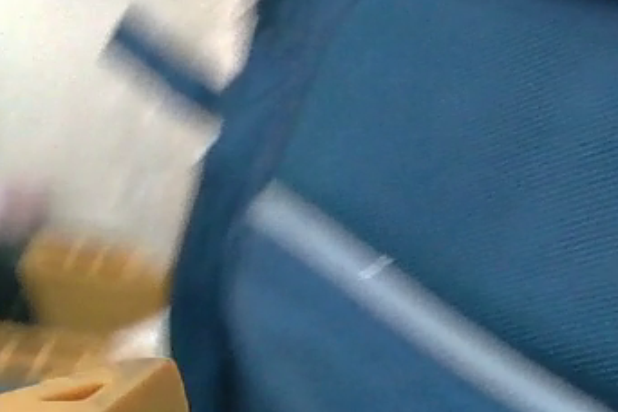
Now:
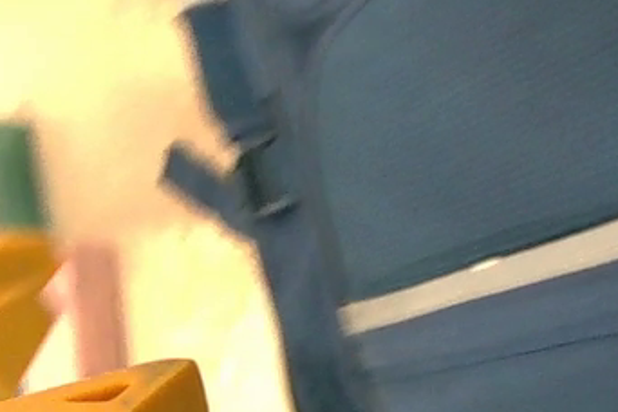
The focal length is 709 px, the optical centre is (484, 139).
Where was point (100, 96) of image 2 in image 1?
[38, 37]
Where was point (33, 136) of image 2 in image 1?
out of view
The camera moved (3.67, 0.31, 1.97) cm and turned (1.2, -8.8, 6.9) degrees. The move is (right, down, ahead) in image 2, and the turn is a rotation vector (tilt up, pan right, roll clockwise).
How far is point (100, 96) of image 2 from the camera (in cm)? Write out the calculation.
Same point in image 1: (38, 37)
Lens distortion: too large to triangulate
Estimated depth ≈ 46.3 cm
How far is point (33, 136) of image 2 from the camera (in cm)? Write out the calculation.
Same point in image 1: out of view, so can't triangulate
Estimated depth ≈ 52.0 cm
